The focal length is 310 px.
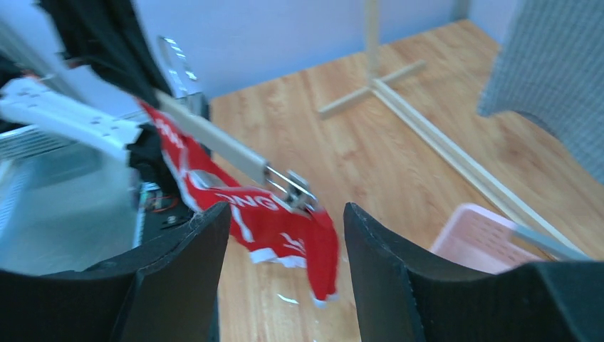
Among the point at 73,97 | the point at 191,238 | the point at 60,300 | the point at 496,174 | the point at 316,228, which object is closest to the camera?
the point at 60,300

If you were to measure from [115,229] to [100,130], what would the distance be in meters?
0.22

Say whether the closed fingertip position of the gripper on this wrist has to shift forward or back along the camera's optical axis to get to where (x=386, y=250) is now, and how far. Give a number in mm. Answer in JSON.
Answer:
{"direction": "back", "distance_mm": 63}

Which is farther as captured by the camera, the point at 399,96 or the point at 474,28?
the point at 474,28

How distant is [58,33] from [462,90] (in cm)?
67.3

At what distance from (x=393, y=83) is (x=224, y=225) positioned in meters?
0.65

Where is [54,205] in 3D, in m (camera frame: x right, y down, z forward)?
(-0.565, 0.084, 0.700)

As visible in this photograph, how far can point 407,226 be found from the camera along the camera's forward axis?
492 mm

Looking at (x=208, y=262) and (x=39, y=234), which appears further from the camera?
(x=39, y=234)

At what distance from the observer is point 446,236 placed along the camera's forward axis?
15.60 inches

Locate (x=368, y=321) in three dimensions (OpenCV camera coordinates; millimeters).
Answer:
(22, 48, 95)

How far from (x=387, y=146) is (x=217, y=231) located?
1.711 ft

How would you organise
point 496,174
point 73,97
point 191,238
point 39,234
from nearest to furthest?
1. point 191,238
2. point 496,174
3. point 39,234
4. point 73,97

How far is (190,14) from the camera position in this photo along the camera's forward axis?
68.1 cm

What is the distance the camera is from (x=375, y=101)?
0.68 meters

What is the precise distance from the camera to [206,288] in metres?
0.11

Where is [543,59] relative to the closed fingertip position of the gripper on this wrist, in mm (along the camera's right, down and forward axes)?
(218, -115, 114)

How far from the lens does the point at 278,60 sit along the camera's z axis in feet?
2.64

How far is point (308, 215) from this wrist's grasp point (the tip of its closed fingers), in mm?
102

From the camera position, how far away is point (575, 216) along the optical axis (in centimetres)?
44.5

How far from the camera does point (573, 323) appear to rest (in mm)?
30

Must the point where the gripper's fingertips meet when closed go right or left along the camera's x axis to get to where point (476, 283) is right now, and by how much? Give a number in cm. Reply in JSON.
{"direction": "right", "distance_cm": 3.1}

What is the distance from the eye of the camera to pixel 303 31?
0.76 meters

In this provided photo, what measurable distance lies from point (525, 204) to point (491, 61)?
0.40 metres

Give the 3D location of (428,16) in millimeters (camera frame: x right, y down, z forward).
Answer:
(339, -399, 796)

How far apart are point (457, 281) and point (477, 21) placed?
0.91 meters

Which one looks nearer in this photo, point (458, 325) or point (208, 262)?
point (458, 325)
